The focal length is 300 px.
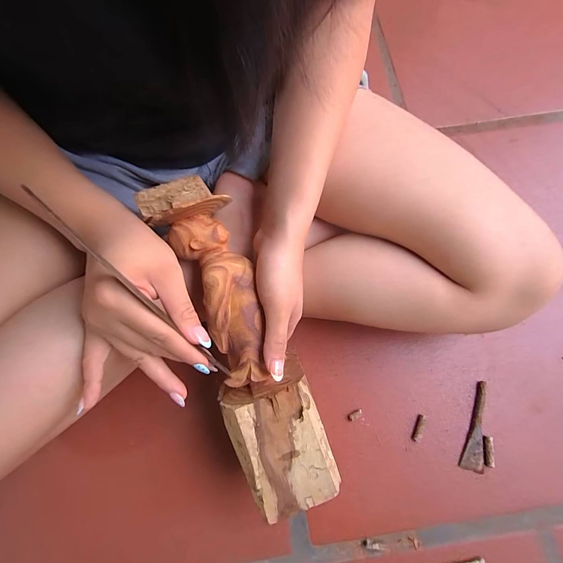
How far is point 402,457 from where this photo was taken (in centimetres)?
35.0

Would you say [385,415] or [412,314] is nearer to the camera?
[412,314]

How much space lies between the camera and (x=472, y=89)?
1.629ft

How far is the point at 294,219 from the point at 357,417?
248 mm

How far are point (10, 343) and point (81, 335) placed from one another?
47 millimetres

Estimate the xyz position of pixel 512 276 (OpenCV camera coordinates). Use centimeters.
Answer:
(20.3, -0.4, 26.6)

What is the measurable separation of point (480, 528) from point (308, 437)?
0.248 meters

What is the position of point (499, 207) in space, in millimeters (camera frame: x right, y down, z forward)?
(196, -67, 272)

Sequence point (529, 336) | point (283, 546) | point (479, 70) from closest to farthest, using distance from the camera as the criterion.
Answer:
point (283, 546)
point (529, 336)
point (479, 70)

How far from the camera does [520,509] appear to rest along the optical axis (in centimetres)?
33.7

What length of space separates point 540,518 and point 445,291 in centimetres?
29.1

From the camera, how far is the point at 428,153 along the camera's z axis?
0.943 ft

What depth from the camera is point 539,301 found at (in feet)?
0.899

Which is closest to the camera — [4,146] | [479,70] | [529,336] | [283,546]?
[4,146]

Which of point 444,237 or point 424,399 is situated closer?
point 444,237

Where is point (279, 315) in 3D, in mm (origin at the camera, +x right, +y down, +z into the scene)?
(-2, 28, 252)

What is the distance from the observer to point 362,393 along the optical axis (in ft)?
1.211

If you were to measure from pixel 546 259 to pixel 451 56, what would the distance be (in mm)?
465

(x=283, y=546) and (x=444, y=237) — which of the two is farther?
(x=283, y=546)

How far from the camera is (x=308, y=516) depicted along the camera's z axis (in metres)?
0.339

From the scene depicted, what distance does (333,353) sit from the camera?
380 millimetres

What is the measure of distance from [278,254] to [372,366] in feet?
0.697

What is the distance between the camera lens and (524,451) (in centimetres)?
34.9
